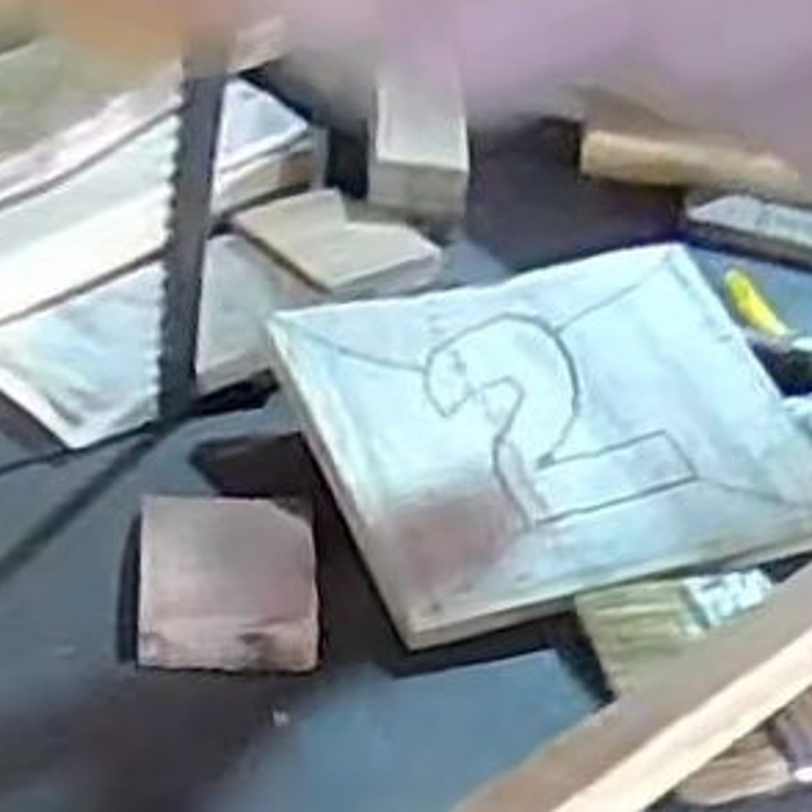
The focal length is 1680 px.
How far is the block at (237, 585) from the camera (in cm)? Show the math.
Edges: (135, 585), (318, 585)
True size ≈ 6.3 cm
Size in the image = 318 − 135 = 183 px
Distance = focal length × true size / size in the image = 1680 × 6.3 / 183 = 57.8 cm
